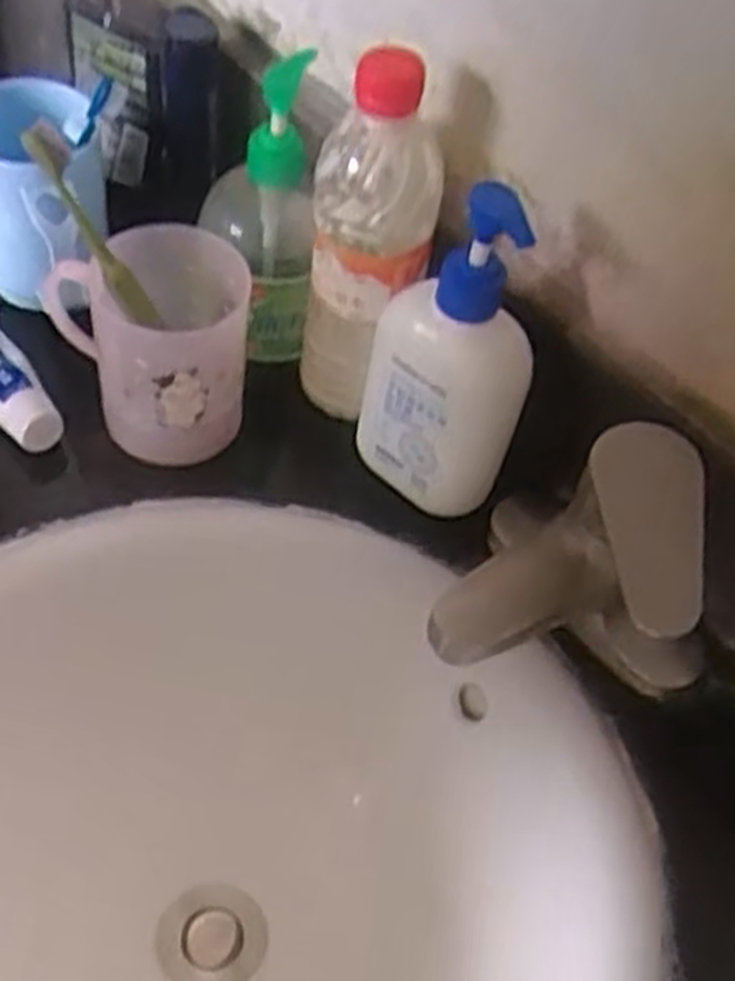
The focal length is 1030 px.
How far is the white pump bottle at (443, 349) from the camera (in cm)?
52.4
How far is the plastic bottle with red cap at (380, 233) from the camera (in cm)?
55.0
